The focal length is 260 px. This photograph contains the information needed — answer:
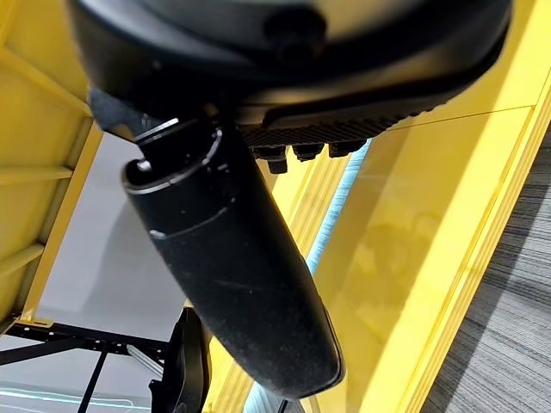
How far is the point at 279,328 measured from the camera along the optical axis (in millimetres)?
92

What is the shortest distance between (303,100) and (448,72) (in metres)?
0.04

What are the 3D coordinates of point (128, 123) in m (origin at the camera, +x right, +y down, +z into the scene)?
(-0.035, -0.022, 0.061)

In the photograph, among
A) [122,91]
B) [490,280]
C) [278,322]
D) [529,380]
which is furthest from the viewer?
[490,280]

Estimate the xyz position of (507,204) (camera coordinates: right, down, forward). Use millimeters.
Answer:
(412, -18, 454)

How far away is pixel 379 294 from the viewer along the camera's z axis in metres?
0.60

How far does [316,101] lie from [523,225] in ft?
2.54

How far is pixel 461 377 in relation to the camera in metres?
0.59

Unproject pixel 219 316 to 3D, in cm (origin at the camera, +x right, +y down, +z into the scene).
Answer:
(-1.9, 3.5, 8.8)

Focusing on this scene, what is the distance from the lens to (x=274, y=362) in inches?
4.07

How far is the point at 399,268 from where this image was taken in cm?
57.3

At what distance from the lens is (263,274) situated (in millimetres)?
73

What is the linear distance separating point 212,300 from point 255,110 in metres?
0.06

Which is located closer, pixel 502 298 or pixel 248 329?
pixel 248 329

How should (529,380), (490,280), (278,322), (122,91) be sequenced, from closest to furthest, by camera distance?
(122,91) → (278,322) → (529,380) → (490,280)

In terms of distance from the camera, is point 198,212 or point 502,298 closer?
point 198,212

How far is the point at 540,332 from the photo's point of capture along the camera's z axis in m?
0.50

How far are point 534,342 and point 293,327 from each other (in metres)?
0.69

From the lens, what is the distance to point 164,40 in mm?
48

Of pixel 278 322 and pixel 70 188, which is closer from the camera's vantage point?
pixel 278 322

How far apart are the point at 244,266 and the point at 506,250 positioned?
77.1 centimetres

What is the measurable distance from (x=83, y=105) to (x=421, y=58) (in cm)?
74.1

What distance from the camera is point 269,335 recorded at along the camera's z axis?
0.310 ft
